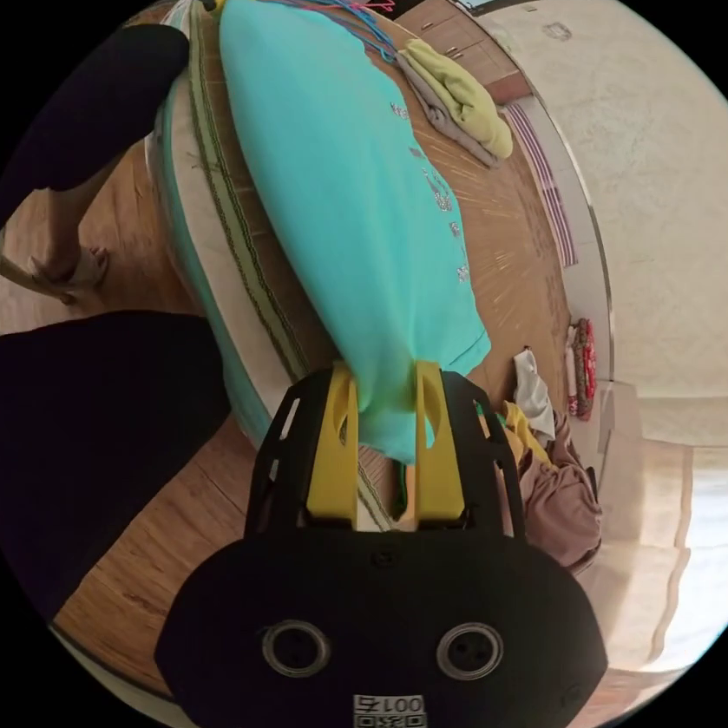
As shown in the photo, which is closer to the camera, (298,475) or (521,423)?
(298,475)

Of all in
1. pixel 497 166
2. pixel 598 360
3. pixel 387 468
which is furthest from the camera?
pixel 598 360

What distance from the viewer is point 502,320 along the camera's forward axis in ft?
1.40

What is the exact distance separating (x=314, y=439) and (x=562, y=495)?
44.7cm

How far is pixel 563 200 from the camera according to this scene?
1.06 meters

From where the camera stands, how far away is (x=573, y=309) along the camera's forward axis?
4.395ft

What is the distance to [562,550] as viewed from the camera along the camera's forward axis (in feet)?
0.73

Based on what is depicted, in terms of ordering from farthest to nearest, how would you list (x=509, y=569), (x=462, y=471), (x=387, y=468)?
(x=387, y=468) > (x=462, y=471) > (x=509, y=569)

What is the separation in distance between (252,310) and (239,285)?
0.02m

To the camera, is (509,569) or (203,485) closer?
(509,569)

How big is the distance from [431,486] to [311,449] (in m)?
0.04

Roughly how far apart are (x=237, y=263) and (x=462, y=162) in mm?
487

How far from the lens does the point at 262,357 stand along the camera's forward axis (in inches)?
5.55

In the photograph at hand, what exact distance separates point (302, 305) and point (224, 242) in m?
0.07

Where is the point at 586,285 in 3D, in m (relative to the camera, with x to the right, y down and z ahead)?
(1.546, -0.562, 1.201)

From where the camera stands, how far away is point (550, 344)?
32.35 inches

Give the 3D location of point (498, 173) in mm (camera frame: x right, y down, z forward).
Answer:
(401, -590, 538)

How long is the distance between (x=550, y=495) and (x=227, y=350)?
477mm

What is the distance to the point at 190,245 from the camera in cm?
11.3

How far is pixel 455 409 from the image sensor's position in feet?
0.28

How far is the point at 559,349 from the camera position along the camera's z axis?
0.99 m

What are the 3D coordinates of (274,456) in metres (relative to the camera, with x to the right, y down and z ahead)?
(-0.029, 0.030, 0.074)
